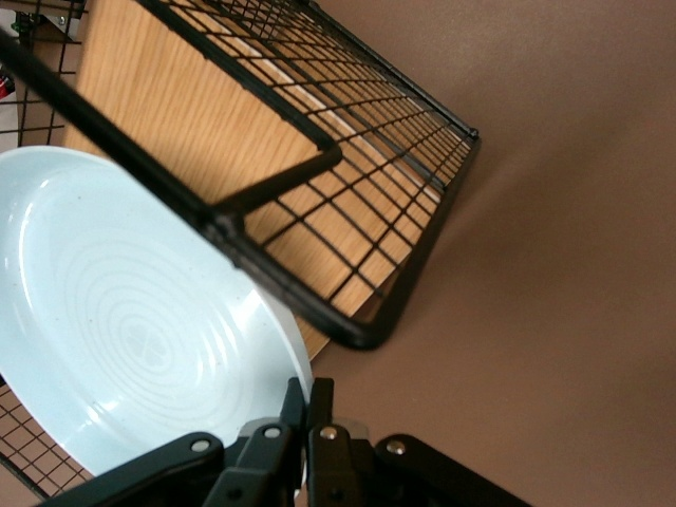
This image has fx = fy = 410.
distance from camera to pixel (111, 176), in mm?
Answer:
Pixel (111, 176) sits about 152 mm away.
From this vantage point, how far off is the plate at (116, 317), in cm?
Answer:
About 18.8 cm from the camera.
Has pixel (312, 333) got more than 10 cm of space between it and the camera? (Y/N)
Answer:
Y
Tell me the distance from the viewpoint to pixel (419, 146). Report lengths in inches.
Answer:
Looks like 6.6 in.
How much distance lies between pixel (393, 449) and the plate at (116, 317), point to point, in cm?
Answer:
Close to 14.4 cm.
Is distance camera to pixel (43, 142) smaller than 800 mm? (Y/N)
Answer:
Y
